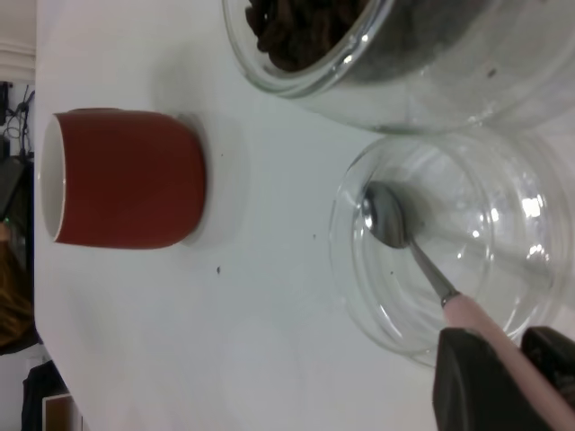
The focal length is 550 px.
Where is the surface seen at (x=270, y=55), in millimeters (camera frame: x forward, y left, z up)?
(150, 3, 45)

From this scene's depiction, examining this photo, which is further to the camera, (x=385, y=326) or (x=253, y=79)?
(x=253, y=79)

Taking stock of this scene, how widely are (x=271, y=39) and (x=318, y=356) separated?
16.1 cm

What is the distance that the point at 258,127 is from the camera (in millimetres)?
302

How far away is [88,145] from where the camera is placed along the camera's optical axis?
0.318 meters

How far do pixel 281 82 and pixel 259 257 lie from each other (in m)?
0.173

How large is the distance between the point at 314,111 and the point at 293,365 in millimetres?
128

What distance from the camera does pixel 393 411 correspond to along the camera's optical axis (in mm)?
221

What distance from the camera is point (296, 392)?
279 mm

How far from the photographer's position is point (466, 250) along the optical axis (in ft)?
0.614

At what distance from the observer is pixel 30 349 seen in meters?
3.256

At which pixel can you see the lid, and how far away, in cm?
(431, 306), 20.0 cm

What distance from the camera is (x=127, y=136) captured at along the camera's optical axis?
1.095ft

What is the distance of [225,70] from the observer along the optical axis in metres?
0.333

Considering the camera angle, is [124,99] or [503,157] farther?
[124,99]

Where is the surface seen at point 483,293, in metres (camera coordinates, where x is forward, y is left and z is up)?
(0.182, -0.067, -0.024)

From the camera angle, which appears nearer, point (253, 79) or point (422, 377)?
point (422, 377)

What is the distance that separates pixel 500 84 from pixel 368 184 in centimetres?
6.7
